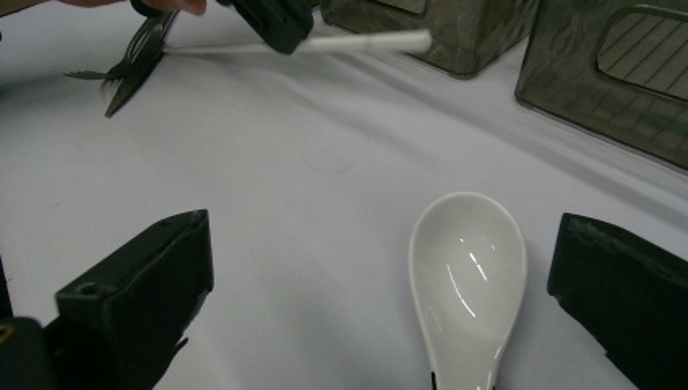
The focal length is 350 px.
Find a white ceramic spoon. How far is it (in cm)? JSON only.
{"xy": [466, 251], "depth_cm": 14.0}
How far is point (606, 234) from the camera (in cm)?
7.4
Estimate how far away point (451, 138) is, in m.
0.191
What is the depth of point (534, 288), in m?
0.135
